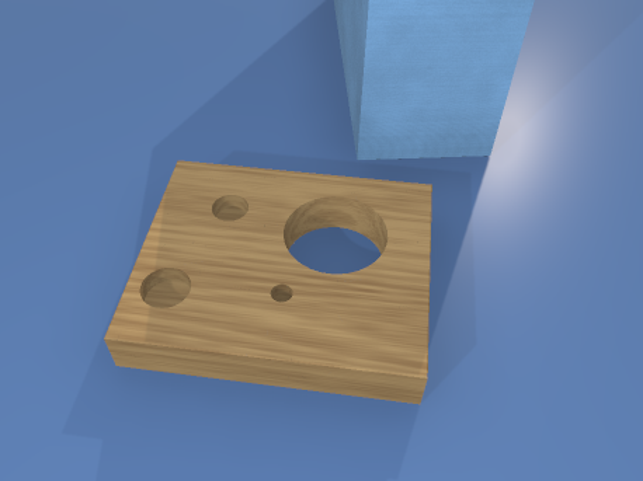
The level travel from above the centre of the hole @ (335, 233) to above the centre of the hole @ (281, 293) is 4 centimeters.
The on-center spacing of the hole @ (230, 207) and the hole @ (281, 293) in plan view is 6 centimeters.
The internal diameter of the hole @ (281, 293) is 1 centimeter.
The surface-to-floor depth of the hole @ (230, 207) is 1 centimeter.
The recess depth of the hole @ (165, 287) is 1 centimeter.
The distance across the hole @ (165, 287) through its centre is 2 centimeters.
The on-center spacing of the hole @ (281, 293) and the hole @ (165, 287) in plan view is 5 centimeters.
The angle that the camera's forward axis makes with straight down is 41°.
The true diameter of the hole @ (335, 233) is 5 centimeters.
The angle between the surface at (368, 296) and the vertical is 90°.
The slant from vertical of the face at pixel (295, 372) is 0°.
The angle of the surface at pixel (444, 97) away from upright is 0°.
